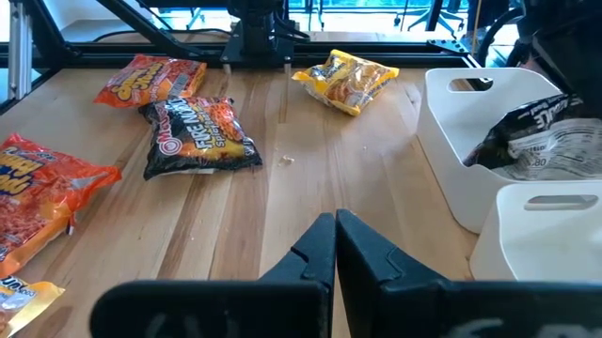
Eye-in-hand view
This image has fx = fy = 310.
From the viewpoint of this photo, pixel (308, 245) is 7.5 centimeters away.
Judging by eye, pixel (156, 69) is 45.9 centimeters from the camera.
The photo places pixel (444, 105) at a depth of 40.0 centimeters.
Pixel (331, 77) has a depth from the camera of 45.2 centimeters.
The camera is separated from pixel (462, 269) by 26.9 centimeters.
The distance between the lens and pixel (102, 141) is 39.9 centimeters.
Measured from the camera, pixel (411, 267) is 6.4 centimeters away.
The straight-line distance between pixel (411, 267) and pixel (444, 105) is 38.5 centimeters.
